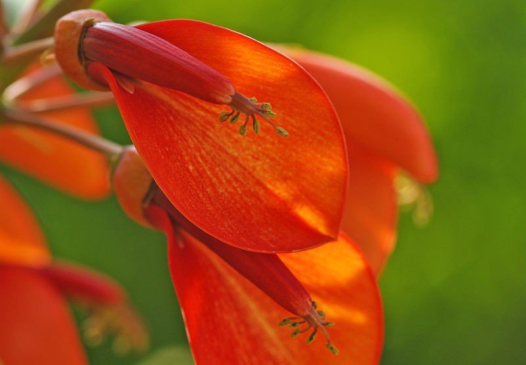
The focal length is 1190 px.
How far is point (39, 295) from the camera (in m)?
0.204
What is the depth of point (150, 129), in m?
0.147
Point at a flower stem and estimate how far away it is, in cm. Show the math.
Position in the image: (64, 131)
Endpoints: (3, 112), (121, 151)
Apparent span = √((121 - 3)² + (151 - 112)²) = 124 px
Physical span ≈ 1.9 cm
Distance from the camera = focal length × physical span / apparent span = 1190 × 1.9 / 124 = 18.2 cm
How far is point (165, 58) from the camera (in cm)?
14.6
